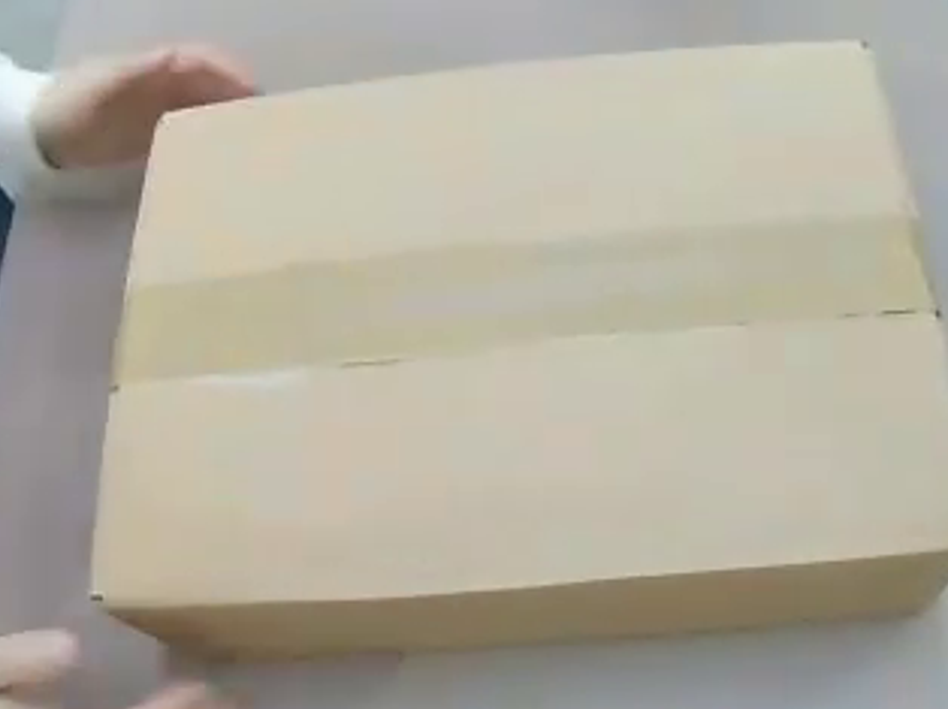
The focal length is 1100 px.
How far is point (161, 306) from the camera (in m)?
0.451
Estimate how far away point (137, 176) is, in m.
0.608
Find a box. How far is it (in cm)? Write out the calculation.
Pixel: (520, 351)
Edge pixels: (115, 385), (937, 322)
Apparent size = √((937 - 115)² + (385 - 322)²) = 824 px
True size ≈ 34.5 cm
Depth = focal length × true size / apparent size = 1100 × 34.5 / 824 = 46.1 cm
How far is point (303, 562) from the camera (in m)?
0.407
